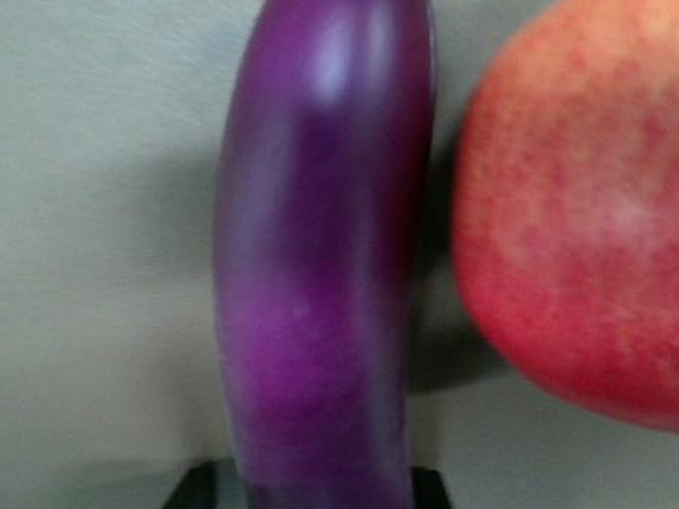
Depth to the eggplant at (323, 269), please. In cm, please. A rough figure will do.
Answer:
The eggplant at (323, 269) is at a depth of 9 centimeters.
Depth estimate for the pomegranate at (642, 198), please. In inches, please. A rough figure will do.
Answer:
The pomegranate at (642, 198) lies at roughly 3 inches from the camera.
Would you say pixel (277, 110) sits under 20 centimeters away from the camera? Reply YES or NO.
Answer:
YES.
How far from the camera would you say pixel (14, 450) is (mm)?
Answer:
Pixel (14, 450) lies at roughly 145 millimeters from the camera.
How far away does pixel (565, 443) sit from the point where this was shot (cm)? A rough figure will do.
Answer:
The distance from the camera to pixel (565, 443) is 14 centimeters.
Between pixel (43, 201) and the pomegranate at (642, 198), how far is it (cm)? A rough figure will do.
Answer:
The estimated distance from pixel (43, 201) to the pomegranate at (642, 198) is 12 centimeters.
